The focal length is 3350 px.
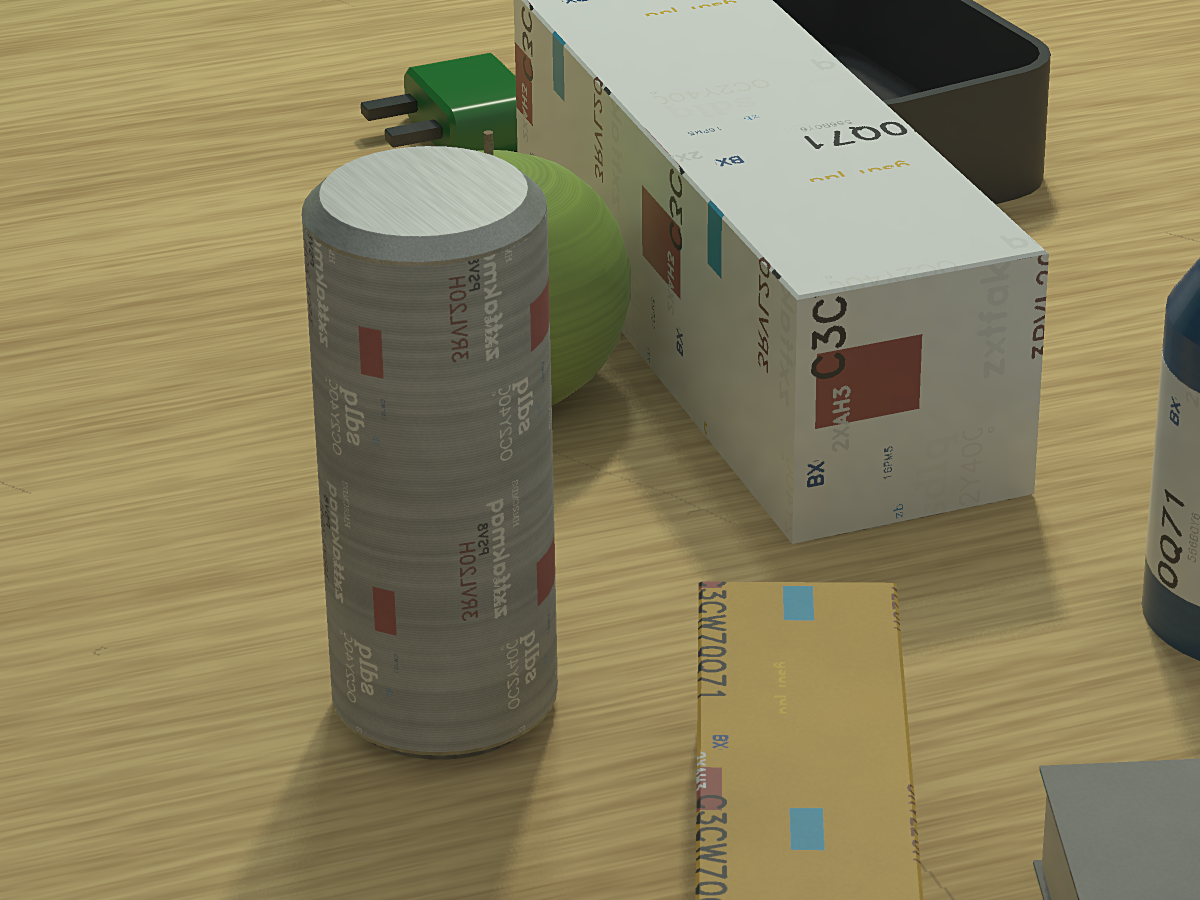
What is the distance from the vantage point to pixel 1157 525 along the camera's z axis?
802mm

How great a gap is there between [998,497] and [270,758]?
210mm

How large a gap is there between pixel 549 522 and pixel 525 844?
7.3 centimetres

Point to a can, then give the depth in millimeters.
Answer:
[434, 447], 725 millimeters

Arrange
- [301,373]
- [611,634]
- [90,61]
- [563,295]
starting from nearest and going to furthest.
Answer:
1. [611,634]
2. [563,295]
3. [301,373]
4. [90,61]

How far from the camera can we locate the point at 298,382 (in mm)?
928

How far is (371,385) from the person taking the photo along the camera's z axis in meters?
0.720

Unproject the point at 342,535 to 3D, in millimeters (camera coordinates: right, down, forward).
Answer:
(-57, 19, 747)

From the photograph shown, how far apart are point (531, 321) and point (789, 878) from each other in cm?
13.7

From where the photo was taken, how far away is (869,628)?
2.445ft

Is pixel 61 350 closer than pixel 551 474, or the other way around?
pixel 551 474

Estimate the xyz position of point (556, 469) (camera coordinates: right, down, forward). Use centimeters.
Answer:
(-1.1, 0.5, 88.5)

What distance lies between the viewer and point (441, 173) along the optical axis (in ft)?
2.397

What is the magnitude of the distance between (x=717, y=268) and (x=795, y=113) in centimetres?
6.6

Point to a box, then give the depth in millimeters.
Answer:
(795, 259), 832 millimeters

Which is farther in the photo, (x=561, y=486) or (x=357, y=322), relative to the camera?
(x=561, y=486)

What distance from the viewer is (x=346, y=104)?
3.578 ft

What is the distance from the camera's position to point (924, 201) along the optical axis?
0.860 meters

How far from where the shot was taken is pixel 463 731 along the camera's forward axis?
0.763m
